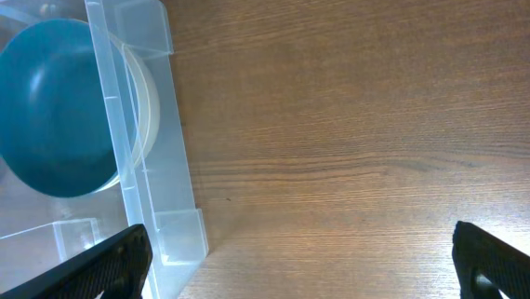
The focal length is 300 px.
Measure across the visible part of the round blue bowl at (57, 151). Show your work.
True span ≈ 20.2 cm
Edges: (33, 25), (65, 196)
Apparent span = √((65 - 33)² + (196 - 25)²) = 174 px
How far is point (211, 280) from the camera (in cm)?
40.7
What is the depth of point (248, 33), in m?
0.368
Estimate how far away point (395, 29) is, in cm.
33.5
